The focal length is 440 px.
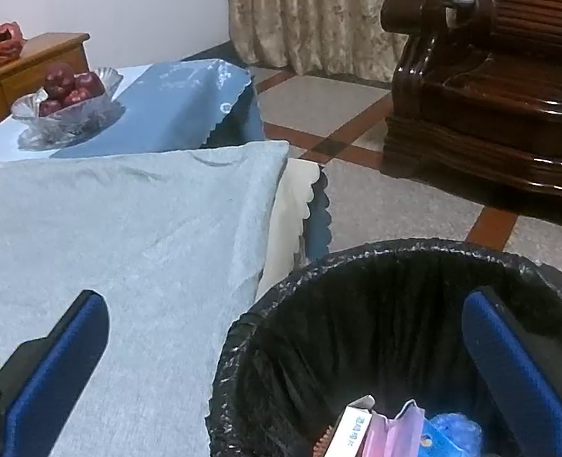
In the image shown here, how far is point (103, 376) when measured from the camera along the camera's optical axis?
38.5cm

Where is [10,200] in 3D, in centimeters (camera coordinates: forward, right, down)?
(67.4, -47.6, -3.5)

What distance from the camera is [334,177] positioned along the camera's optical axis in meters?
1.56

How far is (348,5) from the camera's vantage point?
6.946ft

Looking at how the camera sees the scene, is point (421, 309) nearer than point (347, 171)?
Yes

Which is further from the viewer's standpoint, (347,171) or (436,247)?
(347,171)

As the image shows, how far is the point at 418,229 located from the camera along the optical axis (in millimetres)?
1288

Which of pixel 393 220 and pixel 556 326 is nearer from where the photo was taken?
pixel 556 326

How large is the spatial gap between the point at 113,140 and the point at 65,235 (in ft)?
1.02

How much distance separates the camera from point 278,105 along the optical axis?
7.047 feet

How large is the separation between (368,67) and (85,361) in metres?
2.41

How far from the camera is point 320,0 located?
219.0 centimetres

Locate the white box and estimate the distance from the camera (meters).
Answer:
[342, 448], 0.458 meters

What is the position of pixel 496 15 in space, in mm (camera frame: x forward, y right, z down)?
(1441, 857, -812)

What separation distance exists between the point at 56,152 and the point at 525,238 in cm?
124.9

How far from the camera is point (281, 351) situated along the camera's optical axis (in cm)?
41.8

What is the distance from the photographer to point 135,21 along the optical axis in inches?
82.98

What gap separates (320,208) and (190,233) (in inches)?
9.61
